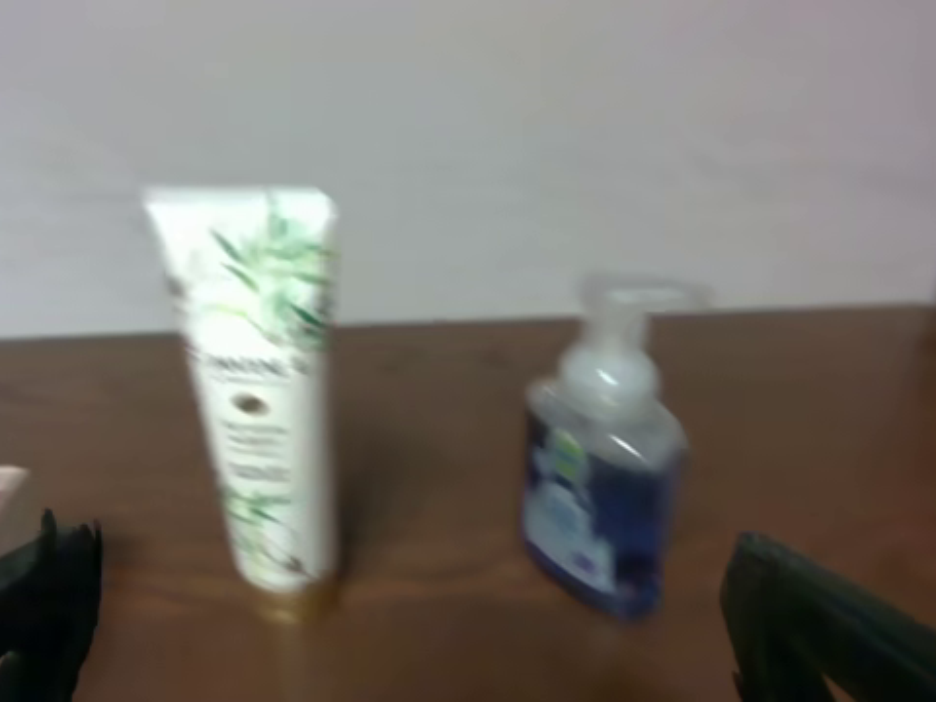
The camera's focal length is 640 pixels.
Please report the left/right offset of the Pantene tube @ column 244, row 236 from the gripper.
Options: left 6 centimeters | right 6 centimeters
left 6 centimeters
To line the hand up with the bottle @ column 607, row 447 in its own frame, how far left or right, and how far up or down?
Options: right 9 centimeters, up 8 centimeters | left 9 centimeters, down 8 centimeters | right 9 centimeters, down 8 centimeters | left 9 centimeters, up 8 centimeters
right 9 centimeters, down 8 centimeters
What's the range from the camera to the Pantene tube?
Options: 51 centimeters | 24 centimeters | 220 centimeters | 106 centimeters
24 centimeters
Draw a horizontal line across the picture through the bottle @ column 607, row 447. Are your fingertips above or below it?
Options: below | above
below
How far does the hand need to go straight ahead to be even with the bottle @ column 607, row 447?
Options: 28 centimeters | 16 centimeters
16 centimeters
